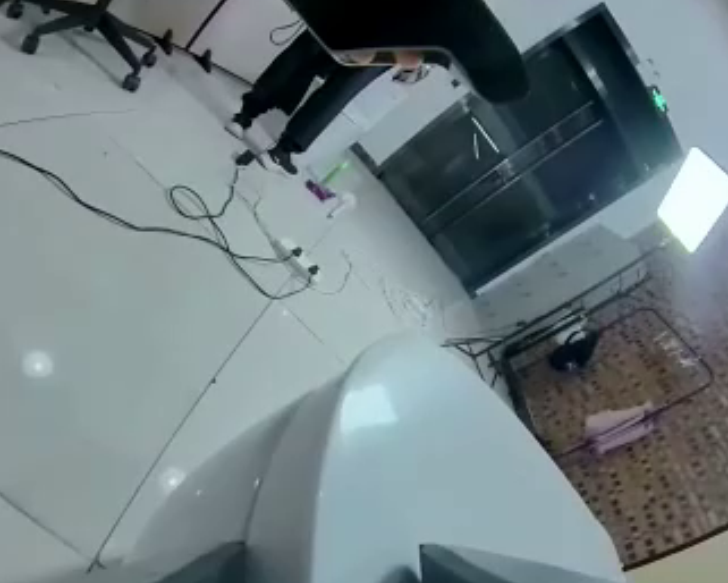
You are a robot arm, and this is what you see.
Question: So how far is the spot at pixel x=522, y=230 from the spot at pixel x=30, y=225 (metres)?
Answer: 4.33m

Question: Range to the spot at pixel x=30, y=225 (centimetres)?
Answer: 48cm

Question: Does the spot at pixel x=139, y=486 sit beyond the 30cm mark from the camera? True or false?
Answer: true

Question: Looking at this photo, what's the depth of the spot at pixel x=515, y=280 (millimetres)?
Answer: 4007mm

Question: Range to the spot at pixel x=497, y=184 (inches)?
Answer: 150in

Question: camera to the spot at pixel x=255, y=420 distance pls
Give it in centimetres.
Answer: 64cm

